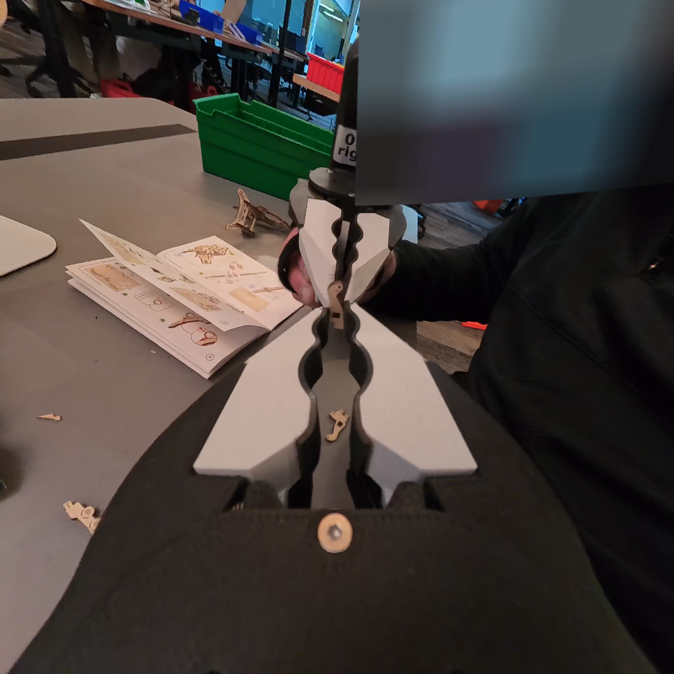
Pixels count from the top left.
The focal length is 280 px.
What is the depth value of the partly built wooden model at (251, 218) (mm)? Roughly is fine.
417
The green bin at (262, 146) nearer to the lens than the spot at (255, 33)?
yes
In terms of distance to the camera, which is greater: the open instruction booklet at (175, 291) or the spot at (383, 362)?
open instruction booklet at (175, 291)
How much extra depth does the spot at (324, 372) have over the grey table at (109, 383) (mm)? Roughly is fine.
72
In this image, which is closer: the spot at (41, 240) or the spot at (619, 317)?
spot at (619, 317)
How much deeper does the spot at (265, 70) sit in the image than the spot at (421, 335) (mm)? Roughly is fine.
2165
